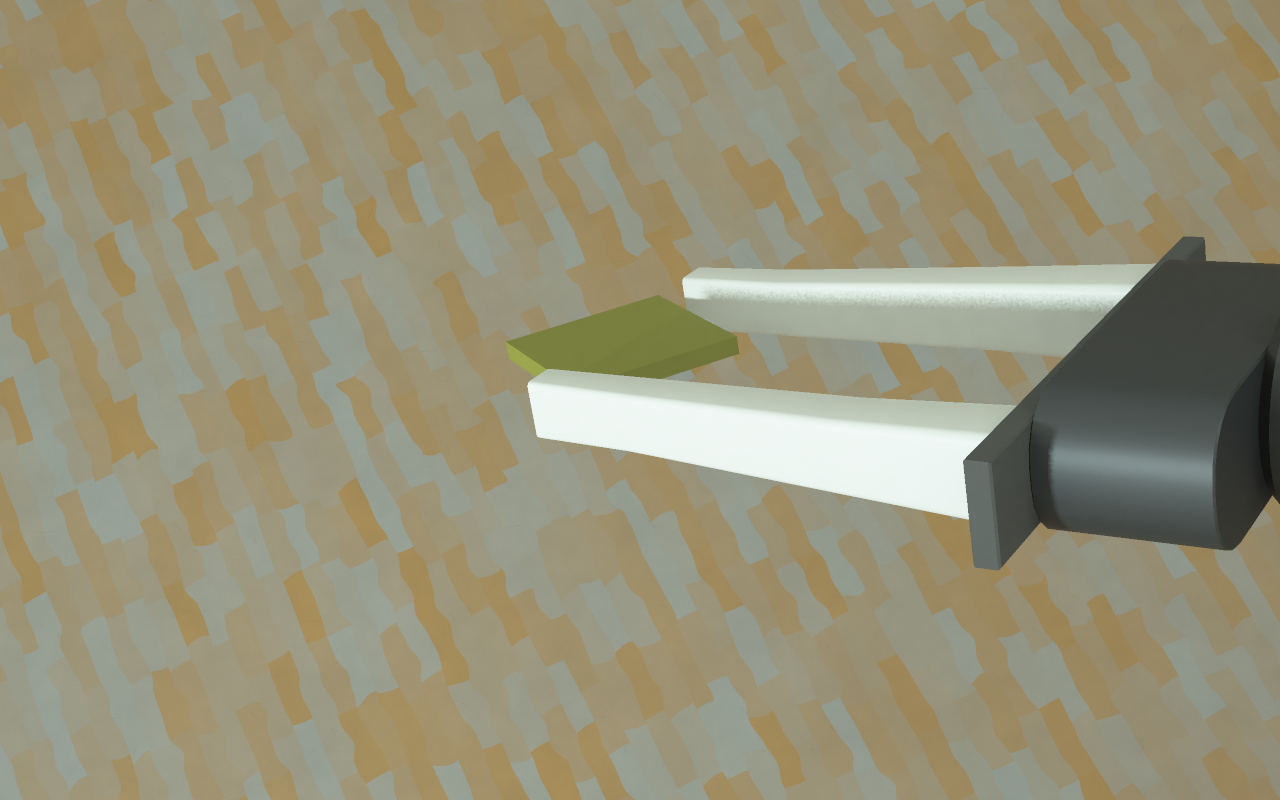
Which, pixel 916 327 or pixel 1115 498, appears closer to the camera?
pixel 1115 498

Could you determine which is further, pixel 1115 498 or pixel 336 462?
pixel 336 462

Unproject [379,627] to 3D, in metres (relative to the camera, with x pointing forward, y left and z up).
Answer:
(1.579, 0.208, -0.182)

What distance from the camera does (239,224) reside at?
5.670 feet

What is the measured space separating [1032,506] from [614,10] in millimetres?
1421

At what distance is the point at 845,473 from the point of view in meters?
0.423

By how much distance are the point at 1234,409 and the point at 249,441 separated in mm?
1342

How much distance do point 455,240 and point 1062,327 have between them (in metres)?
1.258

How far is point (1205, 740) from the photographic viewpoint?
148.0 centimetres

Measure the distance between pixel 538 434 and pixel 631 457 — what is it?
113.3cm

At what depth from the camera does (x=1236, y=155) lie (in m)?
1.654

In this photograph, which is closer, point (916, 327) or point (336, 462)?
point (916, 327)

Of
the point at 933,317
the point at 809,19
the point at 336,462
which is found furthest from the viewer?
the point at 809,19

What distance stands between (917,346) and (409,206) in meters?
0.456

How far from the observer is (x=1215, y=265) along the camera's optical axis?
0.449m

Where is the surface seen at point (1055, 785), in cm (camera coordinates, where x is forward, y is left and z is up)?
(147.9, -31.1, -28.9)

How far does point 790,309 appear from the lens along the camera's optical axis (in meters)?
0.513

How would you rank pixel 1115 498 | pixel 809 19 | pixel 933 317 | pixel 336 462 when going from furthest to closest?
pixel 809 19 > pixel 336 462 > pixel 933 317 > pixel 1115 498

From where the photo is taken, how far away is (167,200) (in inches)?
68.68

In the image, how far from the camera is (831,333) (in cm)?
51.0

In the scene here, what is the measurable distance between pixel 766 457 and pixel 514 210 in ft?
4.231

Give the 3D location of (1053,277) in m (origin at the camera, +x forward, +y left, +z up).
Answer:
(0.478, -0.100, 0.030)

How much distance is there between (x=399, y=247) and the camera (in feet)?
5.589
